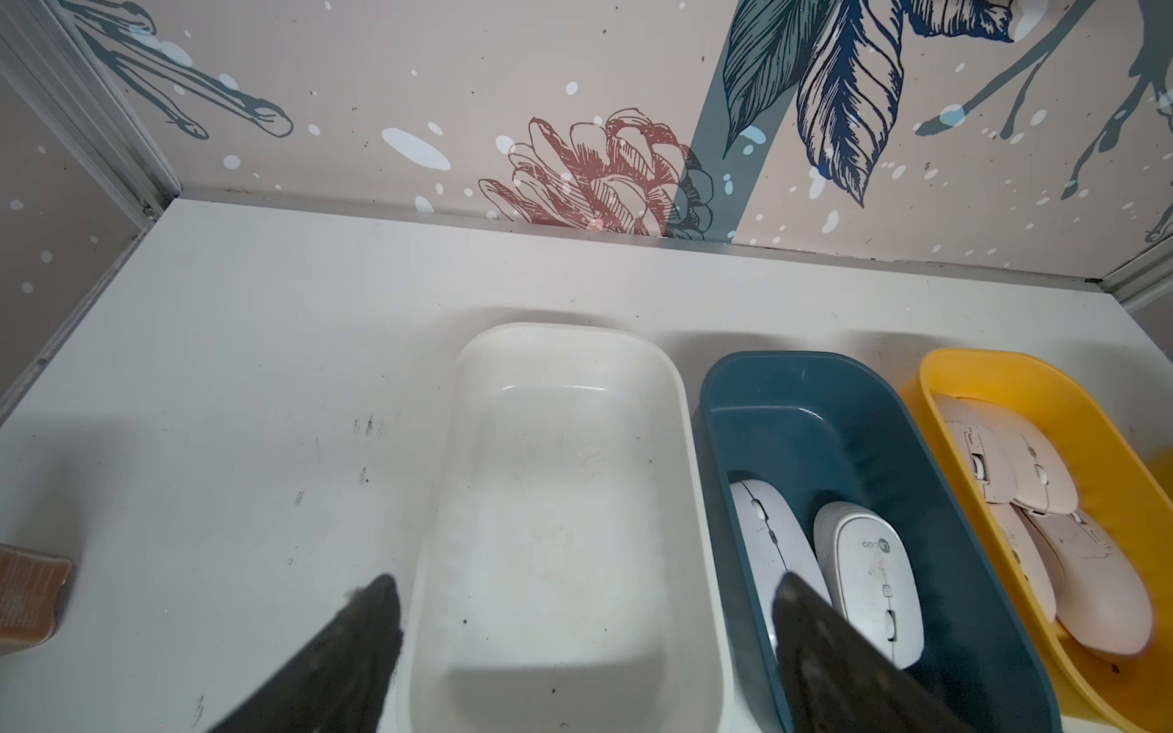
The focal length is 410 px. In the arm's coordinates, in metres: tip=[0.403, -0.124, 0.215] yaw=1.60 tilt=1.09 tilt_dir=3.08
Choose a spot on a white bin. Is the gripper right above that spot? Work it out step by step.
White bin: at (568, 627)
Spot straight below the gripper: (532, 641)
Gap right in the image ≈ 0.022 m
Gap up in the image ≈ 0.007 m
Image right, in the arm's axes = (cos(yaw), sin(yaw)) = (cos(1.60), sin(1.60)) = (-0.029, 1.000)
Image up, in the arm's axes = (-sin(yaw), cos(yaw)) = (-1.000, -0.029)
Move = gap right × image right + gap up × image up = 0.022 × (-0.029, 1.000) + 0.007 × (-1.000, -0.029) = (-0.008, 0.022) m
New position = tip + move = (0.403, -0.124) + (-0.008, 0.022) = (0.395, -0.102) m
Length of the move = √((-0.008)² + 0.022²) = 0.023 m
Lined up (within 0.02 m)? 0.023 ≥ 0.02, so no
